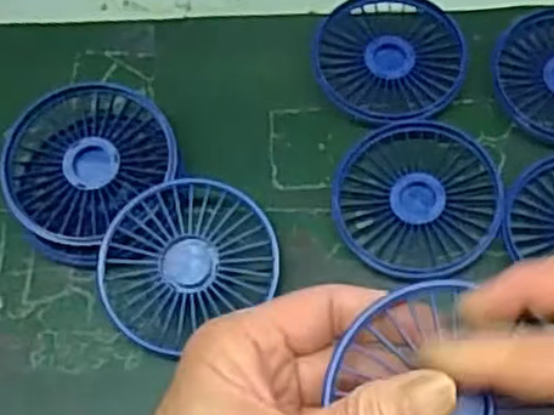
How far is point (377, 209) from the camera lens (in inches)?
17.25

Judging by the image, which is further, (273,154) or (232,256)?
(273,154)

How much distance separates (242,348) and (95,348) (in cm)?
16.4

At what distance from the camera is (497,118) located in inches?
18.05

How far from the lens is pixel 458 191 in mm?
434

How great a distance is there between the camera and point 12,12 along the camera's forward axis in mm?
539

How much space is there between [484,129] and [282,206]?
0.121m

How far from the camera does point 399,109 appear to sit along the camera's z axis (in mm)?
458

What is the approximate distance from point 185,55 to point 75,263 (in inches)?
5.55

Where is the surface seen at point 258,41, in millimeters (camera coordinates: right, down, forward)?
(-10, -101, 508)

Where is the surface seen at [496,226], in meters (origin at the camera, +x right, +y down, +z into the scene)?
(0.113, 0.010, 0.417)

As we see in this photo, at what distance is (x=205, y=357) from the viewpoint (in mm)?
286

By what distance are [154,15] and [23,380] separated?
231 mm

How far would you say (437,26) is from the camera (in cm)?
47.7

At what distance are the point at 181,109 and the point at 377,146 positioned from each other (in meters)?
0.117

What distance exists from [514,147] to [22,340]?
0.906ft

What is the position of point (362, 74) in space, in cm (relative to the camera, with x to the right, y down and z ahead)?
(5.0, -7.6, 46.9)

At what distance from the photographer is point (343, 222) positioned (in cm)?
43.2

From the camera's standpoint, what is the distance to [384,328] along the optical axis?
295mm
